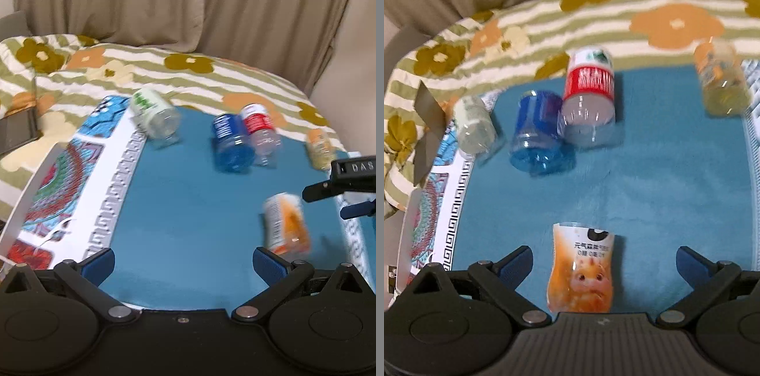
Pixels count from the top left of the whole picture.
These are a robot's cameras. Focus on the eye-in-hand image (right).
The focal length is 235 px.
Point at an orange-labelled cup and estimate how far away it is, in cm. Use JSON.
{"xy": [582, 270], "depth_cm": 17.9}
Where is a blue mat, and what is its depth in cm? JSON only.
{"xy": [662, 188], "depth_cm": 23.7}
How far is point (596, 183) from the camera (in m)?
0.261
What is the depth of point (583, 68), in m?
0.243
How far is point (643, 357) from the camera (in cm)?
4.2
